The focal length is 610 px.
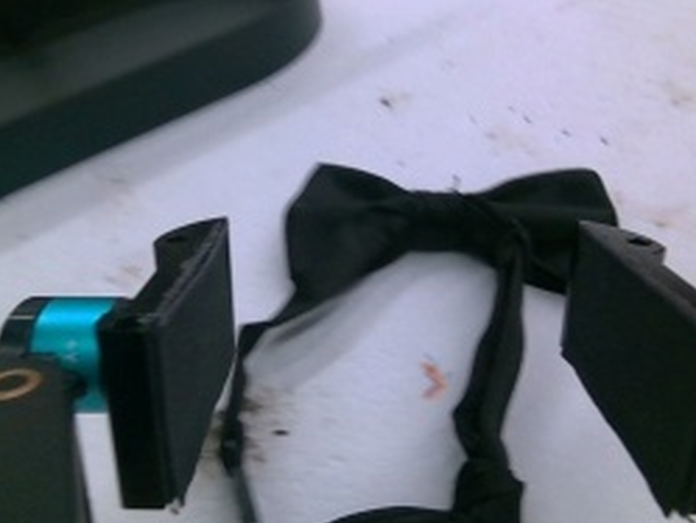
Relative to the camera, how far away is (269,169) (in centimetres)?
22.9

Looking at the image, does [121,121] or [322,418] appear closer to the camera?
[322,418]

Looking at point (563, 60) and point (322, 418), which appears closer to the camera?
point (322, 418)

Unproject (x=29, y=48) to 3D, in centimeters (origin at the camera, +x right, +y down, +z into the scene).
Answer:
(-18.0, -12.0, 33.2)

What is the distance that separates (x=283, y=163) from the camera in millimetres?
230

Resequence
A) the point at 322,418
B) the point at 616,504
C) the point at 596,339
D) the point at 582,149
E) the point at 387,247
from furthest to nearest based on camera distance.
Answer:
the point at 582,149 → the point at 387,247 → the point at 322,418 → the point at 616,504 → the point at 596,339

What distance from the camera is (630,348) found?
8.6cm

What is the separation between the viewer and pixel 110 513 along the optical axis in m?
0.139

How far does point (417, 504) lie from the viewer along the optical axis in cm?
13.7

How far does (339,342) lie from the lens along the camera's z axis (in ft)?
0.557

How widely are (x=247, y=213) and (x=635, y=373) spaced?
0.495 ft

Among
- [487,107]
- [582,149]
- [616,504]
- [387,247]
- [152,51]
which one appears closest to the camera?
[616,504]

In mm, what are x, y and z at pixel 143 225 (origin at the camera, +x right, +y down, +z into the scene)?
(-73, -13, 214)

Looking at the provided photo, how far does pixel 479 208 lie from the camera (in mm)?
182

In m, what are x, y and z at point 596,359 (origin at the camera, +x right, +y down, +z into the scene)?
(0.038, 0.015, 0.095)

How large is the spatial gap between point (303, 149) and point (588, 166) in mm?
105

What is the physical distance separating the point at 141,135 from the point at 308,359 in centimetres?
14.1

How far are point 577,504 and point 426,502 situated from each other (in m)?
0.032

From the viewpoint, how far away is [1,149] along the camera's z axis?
223 millimetres

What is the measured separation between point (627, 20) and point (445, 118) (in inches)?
4.50

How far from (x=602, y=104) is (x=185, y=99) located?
0.171 meters

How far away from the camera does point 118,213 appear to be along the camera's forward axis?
0.720 ft

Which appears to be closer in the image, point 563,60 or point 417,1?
point 563,60
